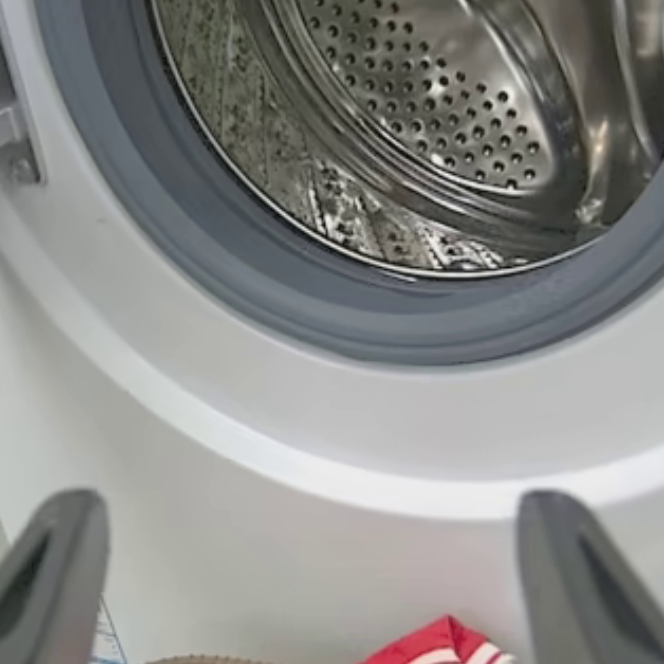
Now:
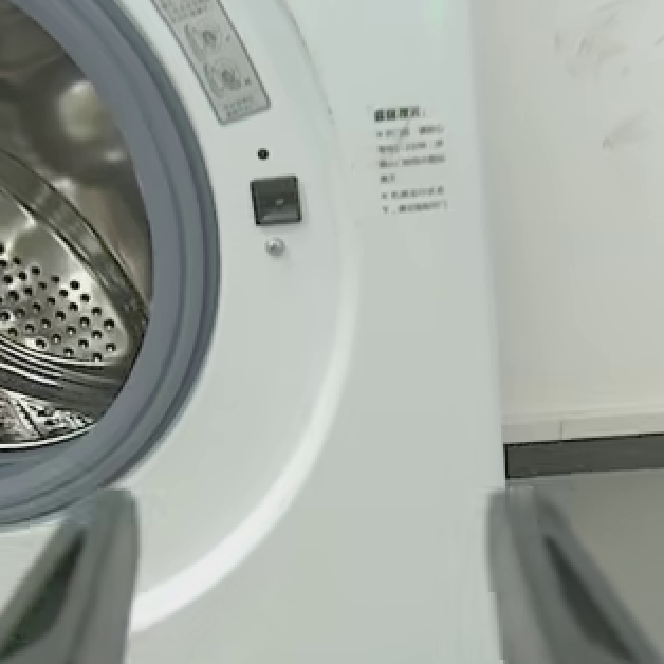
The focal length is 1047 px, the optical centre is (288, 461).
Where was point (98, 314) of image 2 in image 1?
[522, 133]
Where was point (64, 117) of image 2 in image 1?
out of view
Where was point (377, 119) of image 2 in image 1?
out of view
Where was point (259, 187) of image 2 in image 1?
out of view
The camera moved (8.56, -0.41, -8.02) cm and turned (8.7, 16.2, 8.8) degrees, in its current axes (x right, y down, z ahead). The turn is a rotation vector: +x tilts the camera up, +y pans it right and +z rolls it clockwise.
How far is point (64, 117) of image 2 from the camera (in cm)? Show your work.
Match in image 1: out of view, so can't triangulate
Estimated depth: about 86.7 cm
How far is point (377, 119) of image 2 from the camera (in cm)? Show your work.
Match in image 1: out of view, so can't triangulate
Estimated depth: about 45.1 cm
